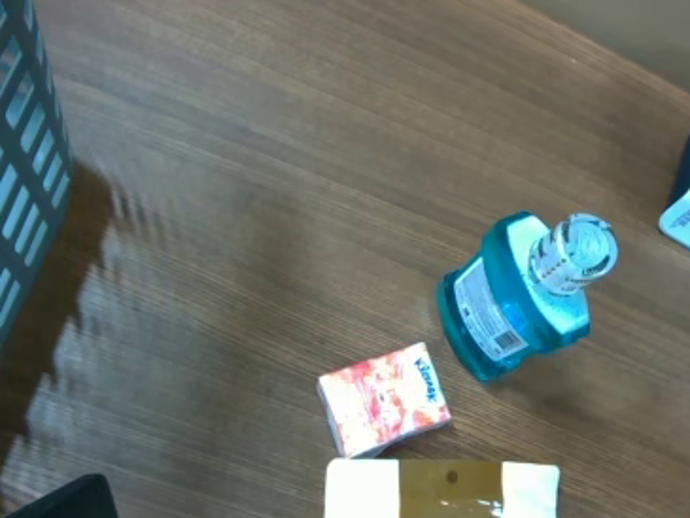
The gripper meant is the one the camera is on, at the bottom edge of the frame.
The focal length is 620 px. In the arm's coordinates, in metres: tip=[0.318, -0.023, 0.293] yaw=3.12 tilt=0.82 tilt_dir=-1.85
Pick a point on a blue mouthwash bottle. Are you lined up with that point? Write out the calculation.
Blue mouthwash bottle: at (513, 299)
Where the gripper would land if it went straight down: (294, 500)
Offset right in the picture ≈ 0.096 m
Offset up in the picture ≈ 0.100 m
Picture right, in the arm's axes = (cos(yaw), sin(yaw)) = (cos(3.12), sin(3.12)) = (-1.000, 0.022)
Picture up, in the arm's axes = (-sin(yaw), cos(yaw)) = (-0.022, -1.000)
Move = offset right * picture right + offset up * picture up = 0.096 * (-1.000, 0.022) + 0.100 * (-0.022, -1.000) = (-0.098, -0.098) m
Target = tip + move = (0.318, -0.023) + (-0.098, -0.098) = (0.220, -0.121) m
Length of the move = sqrt((-0.098)^2 + (-0.098)^2) = 0.139 m
Lined up (within 0.02 m)? 0.139 >= 0.02, so no
